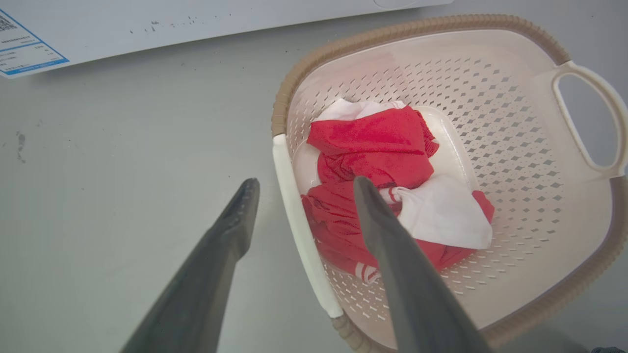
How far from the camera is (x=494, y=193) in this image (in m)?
0.317

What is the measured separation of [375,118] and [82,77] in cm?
40.2

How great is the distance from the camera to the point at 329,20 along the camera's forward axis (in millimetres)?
370

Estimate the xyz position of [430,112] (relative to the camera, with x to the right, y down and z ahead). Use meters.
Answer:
(0.171, -0.083, 0.347)

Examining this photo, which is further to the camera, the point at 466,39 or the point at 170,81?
the point at 170,81

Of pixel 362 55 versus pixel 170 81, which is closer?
pixel 362 55

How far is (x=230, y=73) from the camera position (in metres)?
0.340

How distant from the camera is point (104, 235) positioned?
11.22 inches

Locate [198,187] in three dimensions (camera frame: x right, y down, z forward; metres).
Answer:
(-0.146, 0.024, 0.307)

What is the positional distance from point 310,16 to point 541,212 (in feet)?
1.241

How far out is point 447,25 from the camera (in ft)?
0.684

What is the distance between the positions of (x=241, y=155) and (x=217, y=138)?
4.0 cm

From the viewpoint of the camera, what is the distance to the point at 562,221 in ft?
0.801

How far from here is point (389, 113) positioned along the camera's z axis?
30.1 centimetres

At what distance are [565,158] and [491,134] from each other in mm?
82

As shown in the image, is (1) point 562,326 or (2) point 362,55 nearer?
(2) point 362,55

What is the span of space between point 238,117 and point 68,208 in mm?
239

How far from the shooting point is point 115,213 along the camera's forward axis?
0.955 ft

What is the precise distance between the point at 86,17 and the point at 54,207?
0.751 feet

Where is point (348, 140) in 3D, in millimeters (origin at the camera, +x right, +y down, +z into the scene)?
(42, -34, 286)

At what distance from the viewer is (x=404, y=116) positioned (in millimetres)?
297
